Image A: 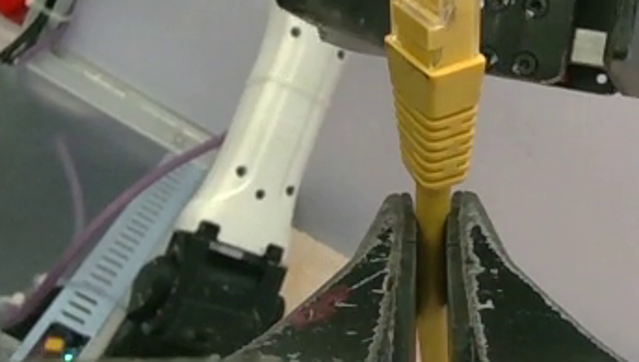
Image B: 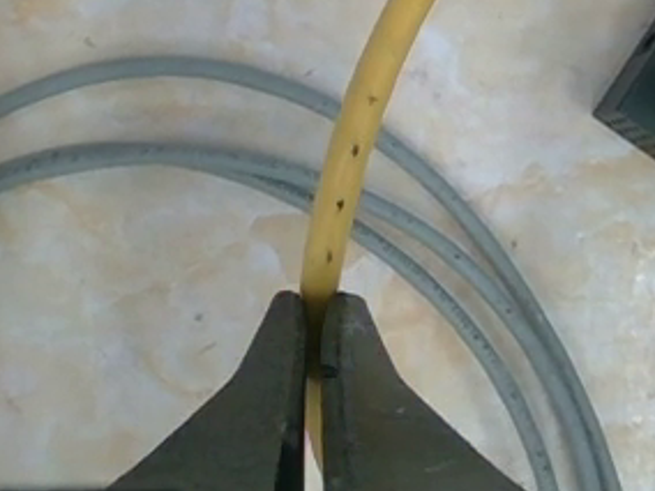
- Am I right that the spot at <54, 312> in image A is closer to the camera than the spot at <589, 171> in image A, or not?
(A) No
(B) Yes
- B
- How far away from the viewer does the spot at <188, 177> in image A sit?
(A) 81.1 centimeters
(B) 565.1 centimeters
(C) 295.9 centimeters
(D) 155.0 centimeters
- A
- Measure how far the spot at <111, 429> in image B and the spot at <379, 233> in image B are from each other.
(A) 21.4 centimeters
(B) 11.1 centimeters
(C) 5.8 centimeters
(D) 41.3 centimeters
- B
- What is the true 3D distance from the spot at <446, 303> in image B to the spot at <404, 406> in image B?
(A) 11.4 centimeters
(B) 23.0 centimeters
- B
